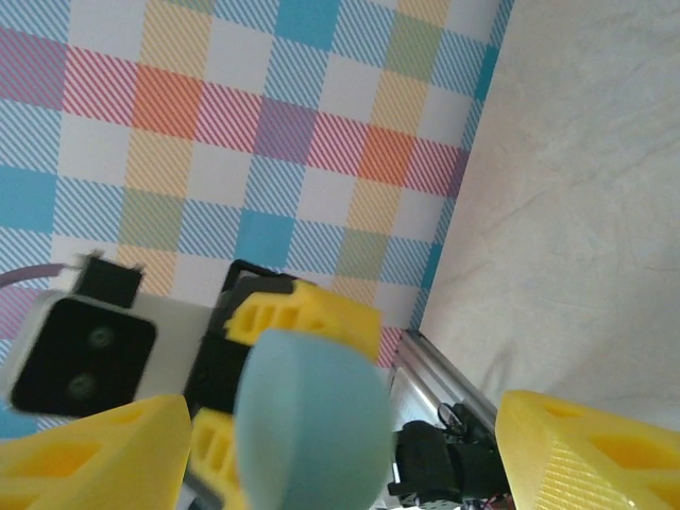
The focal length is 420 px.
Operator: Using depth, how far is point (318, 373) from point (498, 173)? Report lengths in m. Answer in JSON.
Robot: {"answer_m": 0.586}
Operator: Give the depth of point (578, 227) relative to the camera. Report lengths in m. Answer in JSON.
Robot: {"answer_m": 0.459}
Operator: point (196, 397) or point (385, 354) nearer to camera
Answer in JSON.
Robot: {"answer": "point (196, 397)"}
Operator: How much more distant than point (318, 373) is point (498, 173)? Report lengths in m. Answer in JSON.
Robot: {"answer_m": 0.514}
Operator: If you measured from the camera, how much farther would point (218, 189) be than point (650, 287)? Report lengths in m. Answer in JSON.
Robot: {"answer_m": 0.273}
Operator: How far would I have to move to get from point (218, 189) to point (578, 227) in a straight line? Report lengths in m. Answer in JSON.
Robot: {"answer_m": 0.495}
